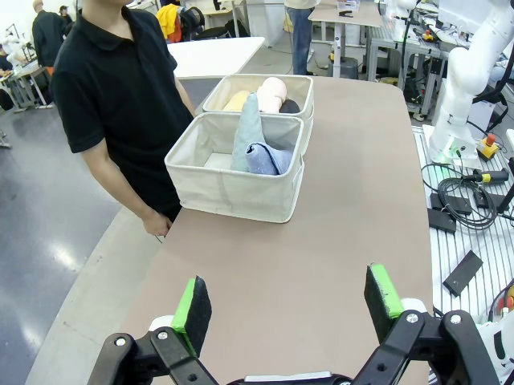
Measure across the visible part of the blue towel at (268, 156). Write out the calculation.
Actual size ≈ 5.7 cm
Edges: (267, 174), (269, 146)
Apparent size = √((269 - 267)² + (174 - 146)²) = 28 px
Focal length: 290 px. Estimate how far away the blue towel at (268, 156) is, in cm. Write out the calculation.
Depth = focal length × actual size / apparent size = 290 × 5.7 / 28 = 59.0 cm
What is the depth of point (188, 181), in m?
0.623
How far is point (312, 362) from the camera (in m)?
0.438
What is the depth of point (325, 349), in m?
0.451
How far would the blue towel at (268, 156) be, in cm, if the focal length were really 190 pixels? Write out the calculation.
Depth = focal length × actual size / apparent size = 190 × 5.7 / 28 = 38.7 cm
